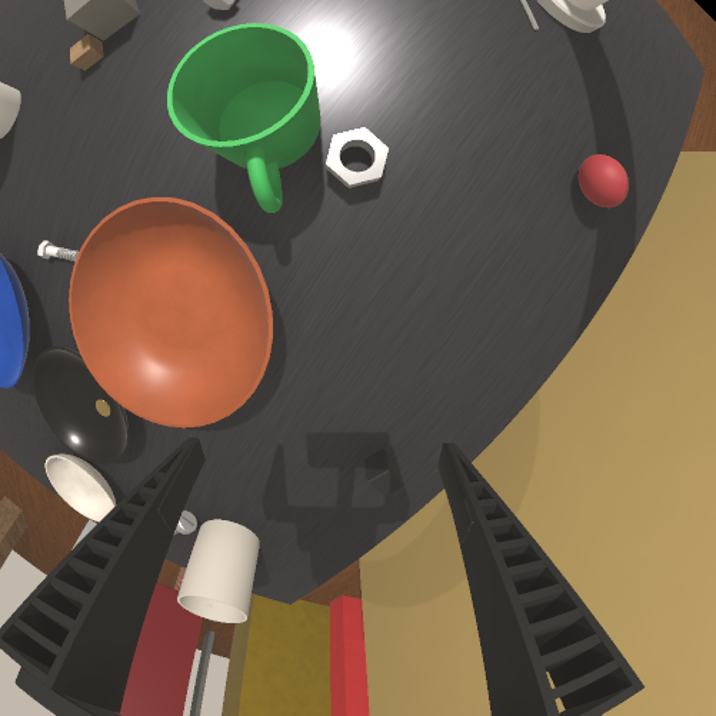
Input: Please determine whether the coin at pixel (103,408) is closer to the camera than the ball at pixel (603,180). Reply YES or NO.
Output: NO
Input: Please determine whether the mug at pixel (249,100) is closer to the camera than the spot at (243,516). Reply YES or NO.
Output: YES
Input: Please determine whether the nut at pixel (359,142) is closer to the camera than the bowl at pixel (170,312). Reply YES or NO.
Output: YES
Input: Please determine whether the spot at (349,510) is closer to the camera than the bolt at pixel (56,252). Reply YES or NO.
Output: NO
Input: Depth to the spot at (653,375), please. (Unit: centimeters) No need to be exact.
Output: 31 centimeters
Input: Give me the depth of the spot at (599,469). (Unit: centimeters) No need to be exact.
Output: 33 centimeters
